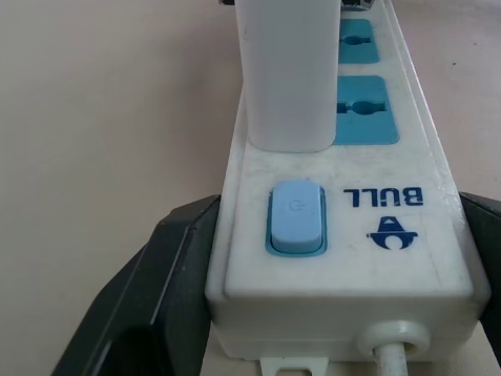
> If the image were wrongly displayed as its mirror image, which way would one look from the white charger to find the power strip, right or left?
left
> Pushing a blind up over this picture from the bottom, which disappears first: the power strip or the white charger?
the power strip
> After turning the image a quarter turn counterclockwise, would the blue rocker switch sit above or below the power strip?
below
